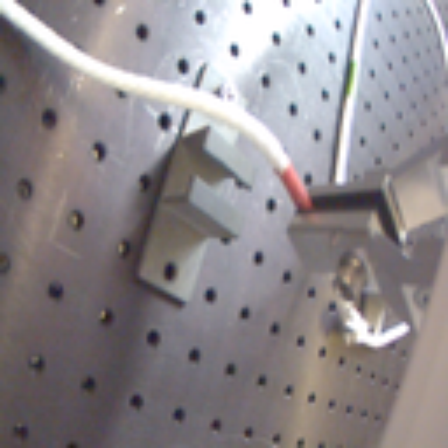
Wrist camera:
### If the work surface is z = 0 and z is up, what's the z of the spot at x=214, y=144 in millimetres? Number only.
28

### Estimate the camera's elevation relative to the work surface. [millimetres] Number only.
154

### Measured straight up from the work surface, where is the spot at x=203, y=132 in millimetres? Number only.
24

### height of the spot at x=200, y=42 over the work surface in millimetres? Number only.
0

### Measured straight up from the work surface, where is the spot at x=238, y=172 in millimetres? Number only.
28

